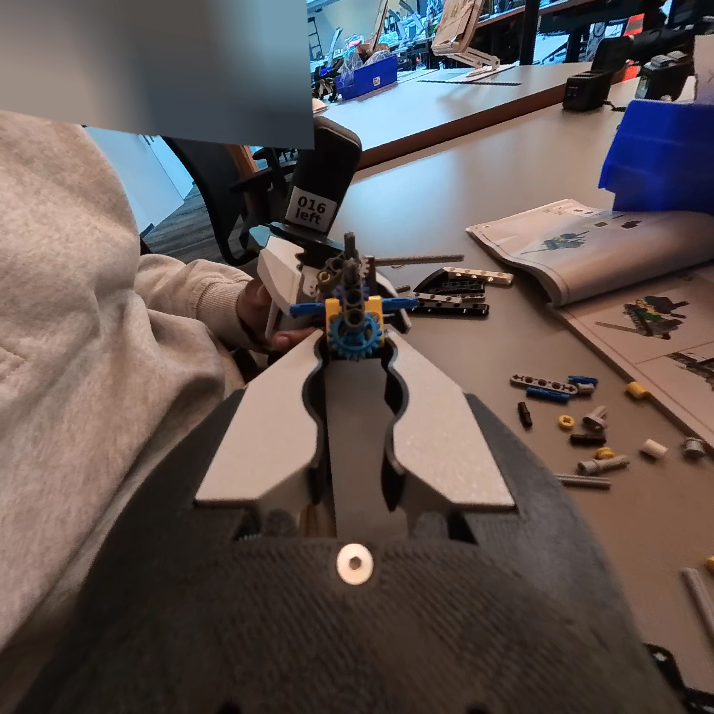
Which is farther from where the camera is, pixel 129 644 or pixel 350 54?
pixel 350 54

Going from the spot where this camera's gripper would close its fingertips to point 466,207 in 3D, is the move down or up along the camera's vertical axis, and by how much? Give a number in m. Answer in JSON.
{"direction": "up", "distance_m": 0.198}

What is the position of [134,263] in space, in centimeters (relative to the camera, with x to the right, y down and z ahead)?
(-16.0, -6.7, 21.5)

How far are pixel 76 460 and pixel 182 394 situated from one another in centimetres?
6.4

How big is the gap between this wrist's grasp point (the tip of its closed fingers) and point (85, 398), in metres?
0.144

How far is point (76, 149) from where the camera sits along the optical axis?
181mm

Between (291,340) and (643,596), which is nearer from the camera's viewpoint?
(643,596)

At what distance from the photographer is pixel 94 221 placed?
18.1 centimetres

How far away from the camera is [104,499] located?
5.79 inches

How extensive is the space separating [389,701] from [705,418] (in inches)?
8.82

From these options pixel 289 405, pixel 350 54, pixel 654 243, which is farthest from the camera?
pixel 350 54

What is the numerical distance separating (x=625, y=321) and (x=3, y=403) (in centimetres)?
36.0

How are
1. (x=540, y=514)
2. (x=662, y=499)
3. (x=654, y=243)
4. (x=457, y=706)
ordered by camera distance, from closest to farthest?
(x=457, y=706) < (x=540, y=514) < (x=662, y=499) < (x=654, y=243)

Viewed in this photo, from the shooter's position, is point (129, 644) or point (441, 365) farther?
point (441, 365)

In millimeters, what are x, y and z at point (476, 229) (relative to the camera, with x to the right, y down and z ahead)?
(144, -153, 360)

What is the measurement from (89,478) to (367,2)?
22.485 feet

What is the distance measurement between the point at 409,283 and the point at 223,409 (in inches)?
11.02

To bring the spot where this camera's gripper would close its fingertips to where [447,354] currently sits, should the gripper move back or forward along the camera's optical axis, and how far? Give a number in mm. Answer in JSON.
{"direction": "forward", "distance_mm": 94}

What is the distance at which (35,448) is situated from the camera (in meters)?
0.131

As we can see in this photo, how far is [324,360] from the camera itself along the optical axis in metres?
0.123

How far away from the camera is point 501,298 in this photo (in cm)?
27.7

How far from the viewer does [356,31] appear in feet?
14.728

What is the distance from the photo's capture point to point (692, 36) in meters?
1.701

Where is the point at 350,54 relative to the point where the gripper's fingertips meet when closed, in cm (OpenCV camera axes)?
(-3.4, -157.5, 142.0)

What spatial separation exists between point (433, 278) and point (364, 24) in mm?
6439

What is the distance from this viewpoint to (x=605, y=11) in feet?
5.686

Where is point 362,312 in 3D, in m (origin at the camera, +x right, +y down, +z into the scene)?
(0.002, -0.017, 0.112)
